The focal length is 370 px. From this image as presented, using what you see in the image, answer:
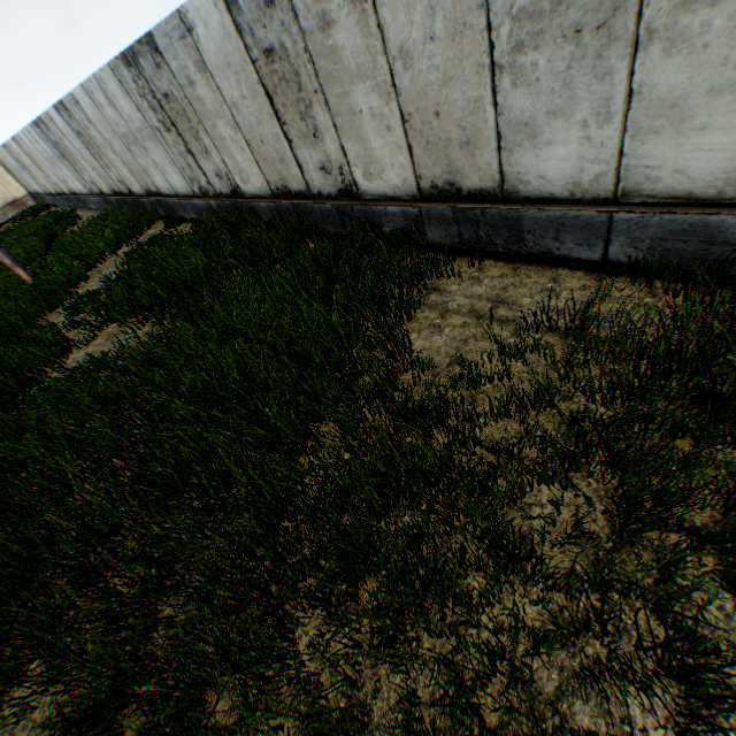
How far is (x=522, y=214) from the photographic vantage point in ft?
14.5

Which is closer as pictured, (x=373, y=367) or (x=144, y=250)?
(x=373, y=367)

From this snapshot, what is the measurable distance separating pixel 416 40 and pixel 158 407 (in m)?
5.23

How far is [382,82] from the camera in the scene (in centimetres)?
436

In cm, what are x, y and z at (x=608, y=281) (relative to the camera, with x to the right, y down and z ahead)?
(278, -100, 425)

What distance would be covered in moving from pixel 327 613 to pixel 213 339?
4.29 metres

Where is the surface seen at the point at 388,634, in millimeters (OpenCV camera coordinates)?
(139, 1844, 2549)

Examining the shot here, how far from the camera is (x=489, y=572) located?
276 centimetres

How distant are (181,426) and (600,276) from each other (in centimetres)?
549

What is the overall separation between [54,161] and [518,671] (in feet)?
76.8

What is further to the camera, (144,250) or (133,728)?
(144,250)

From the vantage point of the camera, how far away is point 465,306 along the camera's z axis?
478cm

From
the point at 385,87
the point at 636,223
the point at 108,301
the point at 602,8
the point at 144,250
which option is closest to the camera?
the point at 602,8

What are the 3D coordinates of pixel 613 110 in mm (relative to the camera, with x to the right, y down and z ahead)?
(2159, -2260, 3236)

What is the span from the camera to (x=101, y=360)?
6.71m

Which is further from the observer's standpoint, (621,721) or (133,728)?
(133,728)

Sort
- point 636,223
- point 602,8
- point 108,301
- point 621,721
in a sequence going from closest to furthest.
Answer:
point 621,721, point 602,8, point 636,223, point 108,301

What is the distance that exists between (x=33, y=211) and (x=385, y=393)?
3125 cm

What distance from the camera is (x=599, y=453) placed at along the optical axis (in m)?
3.05

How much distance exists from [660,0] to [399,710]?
514 cm

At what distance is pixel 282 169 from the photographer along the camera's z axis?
22.1 ft

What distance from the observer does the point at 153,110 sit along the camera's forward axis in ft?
26.5

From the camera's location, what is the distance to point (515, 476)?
3.15 meters
